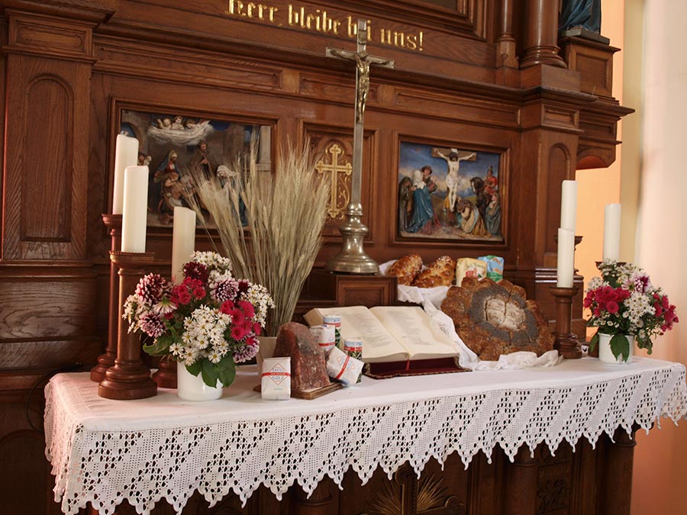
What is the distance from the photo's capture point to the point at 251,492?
96.8 inches

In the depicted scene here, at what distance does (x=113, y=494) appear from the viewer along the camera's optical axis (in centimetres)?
223

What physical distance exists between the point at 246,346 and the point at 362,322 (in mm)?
879

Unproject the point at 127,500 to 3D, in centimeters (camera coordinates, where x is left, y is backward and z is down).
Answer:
(73, -242, 83)

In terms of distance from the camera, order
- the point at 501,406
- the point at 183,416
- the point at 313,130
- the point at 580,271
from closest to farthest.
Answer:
the point at 183,416
the point at 501,406
the point at 313,130
the point at 580,271

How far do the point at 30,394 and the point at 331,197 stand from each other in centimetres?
189

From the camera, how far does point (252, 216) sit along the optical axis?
3.21 meters

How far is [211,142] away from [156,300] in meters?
1.42

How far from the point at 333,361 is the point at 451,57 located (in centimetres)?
247

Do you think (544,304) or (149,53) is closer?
(149,53)

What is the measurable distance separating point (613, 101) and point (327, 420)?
368 cm

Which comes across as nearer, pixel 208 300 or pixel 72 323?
pixel 208 300

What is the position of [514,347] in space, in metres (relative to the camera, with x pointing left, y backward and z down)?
(-0.87, -3.63, 0.46)

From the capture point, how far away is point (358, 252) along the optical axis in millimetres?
3680

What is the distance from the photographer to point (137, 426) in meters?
2.27

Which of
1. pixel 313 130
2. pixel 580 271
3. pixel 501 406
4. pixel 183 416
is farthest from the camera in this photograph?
pixel 580 271

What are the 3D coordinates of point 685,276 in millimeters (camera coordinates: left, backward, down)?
(-2669, -5570, 149)

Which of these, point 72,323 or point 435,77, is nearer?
point 72,323

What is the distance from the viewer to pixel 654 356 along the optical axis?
5.83 metres

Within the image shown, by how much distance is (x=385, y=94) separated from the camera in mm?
4195

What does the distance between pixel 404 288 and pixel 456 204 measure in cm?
87

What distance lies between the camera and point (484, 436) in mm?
2990

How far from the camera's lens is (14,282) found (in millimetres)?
3047
